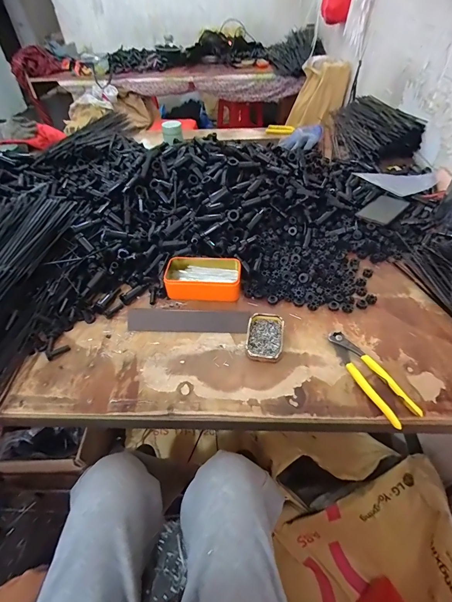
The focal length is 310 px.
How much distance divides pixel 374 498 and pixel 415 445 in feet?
0.729

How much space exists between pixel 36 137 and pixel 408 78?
1.294m

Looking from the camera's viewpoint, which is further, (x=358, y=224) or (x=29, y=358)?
(x=358, y=224)

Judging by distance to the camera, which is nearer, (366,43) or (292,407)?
(292,407)

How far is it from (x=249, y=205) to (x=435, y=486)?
801mm

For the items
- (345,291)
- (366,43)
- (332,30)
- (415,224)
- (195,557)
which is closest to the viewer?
(195,557)

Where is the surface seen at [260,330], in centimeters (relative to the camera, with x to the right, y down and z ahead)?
(6.0, 5.2, 53.7)

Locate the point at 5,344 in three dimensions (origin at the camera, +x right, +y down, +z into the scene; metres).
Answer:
(-0.379, 0.075, 0.530)

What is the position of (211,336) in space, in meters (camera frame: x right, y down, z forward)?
(-0.025, 0.064, 0.550)

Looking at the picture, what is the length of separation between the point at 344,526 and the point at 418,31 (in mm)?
1445

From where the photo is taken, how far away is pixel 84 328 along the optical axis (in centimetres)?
56.9

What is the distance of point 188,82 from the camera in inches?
76.73

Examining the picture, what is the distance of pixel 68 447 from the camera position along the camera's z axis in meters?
0.946

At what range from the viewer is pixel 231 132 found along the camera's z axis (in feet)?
3.869

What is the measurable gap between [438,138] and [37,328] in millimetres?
1069

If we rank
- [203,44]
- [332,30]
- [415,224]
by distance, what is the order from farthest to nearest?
[203,44] → [332,30] → [415,224]

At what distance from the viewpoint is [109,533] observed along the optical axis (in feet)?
1.366

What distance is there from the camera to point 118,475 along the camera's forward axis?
0.477 meters

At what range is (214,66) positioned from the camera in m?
1.938

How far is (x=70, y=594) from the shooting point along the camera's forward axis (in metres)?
0.384

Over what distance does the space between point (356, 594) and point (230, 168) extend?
1147mm

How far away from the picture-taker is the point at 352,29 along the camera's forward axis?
1.296 m

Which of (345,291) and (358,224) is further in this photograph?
(358,224)
